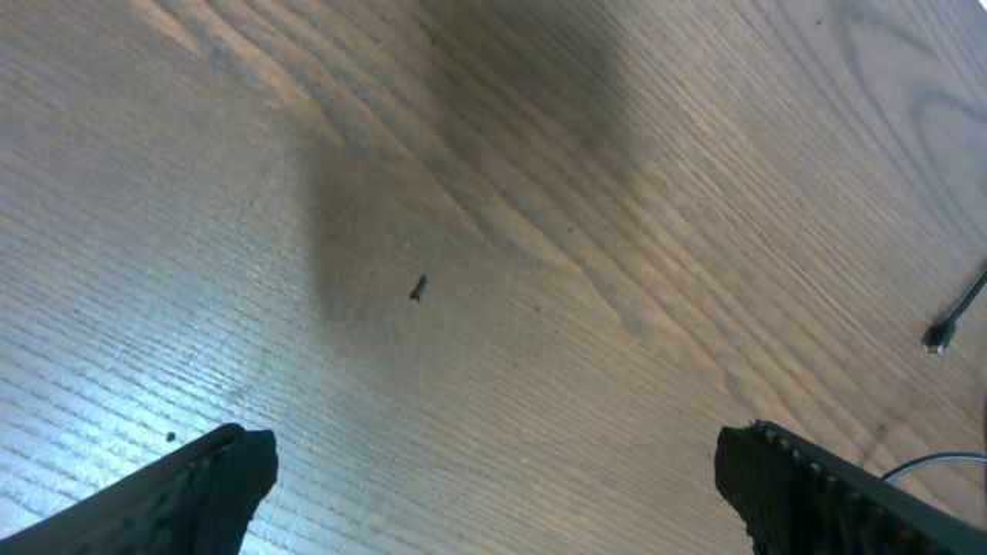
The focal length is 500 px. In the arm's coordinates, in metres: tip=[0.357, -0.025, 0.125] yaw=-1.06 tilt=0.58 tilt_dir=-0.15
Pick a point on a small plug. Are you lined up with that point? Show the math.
Small plug: at (941, 332)
Going straight down, the gripper lands at: (380, 352)
Error right in the picture ≈ 0.392 m
Error up in the picture ≈ -0.005 m (measured parallel to the ground, though from here the point appears above the landing spot)
Picture right, in the arm's axes = (cos(yaw), sin(yaw)) = (cos(-1.06), sin(-1.06)) = (0.489, -0.872)
Picture up, in the arm's axes = (-sin(yaw), cos(yaw)) = (0.872, 0.489)
Move = error right * picture right + error up * picture up = 0.392 * (0.489, -0.872) + (-0.005) * (0.872, 0.489) = (0.187, -0.344) m
Goal = tip + move = (0.357, -0.025) + (0.187, -0.344) = (0.544, -0.369) m
Distance to move = sqrt(0.187^2 + (-0.344)^2) = 0.392 m
Lined up (within 0.02 m)? 0.392 >= 0.02, so no
